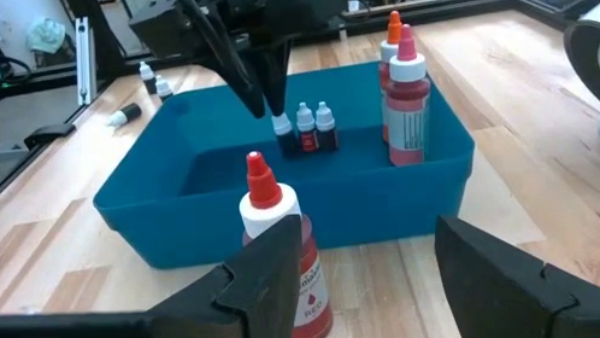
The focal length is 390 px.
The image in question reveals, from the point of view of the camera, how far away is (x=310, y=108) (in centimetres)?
40.2

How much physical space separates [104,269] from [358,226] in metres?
0.201

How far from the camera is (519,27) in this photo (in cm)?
59.0

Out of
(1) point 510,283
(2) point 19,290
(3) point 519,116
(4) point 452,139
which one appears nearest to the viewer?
(1) point 510,283

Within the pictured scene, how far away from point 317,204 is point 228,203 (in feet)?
0.182

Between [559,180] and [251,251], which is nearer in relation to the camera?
[251,251]

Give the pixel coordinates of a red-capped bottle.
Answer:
(312, 296)

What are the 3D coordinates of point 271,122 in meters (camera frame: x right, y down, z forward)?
(-0.029, -0.049, 0.414)

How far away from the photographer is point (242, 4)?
304 mm

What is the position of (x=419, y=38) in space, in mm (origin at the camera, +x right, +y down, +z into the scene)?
(197, -214, 626)

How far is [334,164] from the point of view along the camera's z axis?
0.370 m

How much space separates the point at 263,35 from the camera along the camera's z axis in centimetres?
31.0

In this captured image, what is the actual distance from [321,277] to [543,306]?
16.2 centimetres

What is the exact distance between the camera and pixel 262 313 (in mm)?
69

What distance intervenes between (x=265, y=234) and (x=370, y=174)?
15.1 cm

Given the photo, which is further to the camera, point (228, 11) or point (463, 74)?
point (463, 74)

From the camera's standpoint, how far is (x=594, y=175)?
0.291 m

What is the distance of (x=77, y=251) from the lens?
0.341 meters
